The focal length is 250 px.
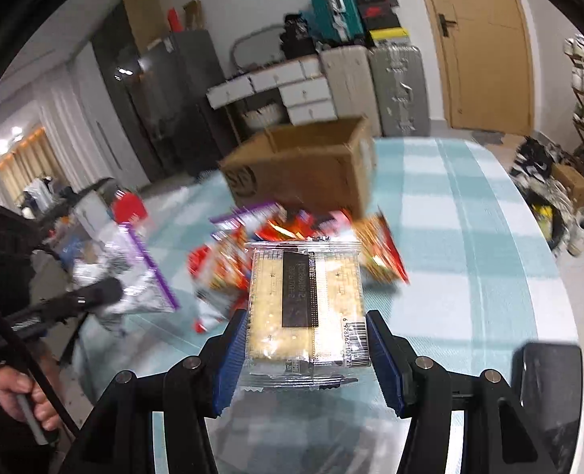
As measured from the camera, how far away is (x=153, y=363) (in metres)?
0.222

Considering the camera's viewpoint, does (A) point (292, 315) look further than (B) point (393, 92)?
No

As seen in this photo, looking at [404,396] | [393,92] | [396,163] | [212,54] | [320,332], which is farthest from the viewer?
[212,54]

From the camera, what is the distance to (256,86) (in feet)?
5.200

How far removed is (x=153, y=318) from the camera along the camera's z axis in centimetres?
28.2

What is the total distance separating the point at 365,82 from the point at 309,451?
5.795ft

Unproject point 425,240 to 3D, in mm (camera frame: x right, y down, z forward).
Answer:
(149, 2, 247)

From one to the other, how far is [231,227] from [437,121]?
2198 millimetres

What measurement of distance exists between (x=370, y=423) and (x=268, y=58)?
2.408 metres

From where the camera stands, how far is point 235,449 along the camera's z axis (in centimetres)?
13.6

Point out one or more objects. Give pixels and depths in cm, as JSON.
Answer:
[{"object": "open brown cardboard box", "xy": [308, 167], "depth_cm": 27.6}, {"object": "black label", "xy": [305, 298], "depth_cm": 11.9}, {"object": "teal-and-white checked tablecloth", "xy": [476, 258], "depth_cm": 20.4}]

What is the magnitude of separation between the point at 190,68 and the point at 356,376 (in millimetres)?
2347

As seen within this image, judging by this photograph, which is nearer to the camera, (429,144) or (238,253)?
(238,253)

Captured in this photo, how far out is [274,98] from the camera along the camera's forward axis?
5.819ft

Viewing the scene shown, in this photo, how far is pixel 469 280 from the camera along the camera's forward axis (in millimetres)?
189

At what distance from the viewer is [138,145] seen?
7.798 feet

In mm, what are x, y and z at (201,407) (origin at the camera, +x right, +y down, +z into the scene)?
(-29, 50, 57)

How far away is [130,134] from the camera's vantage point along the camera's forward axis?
2.289 meters
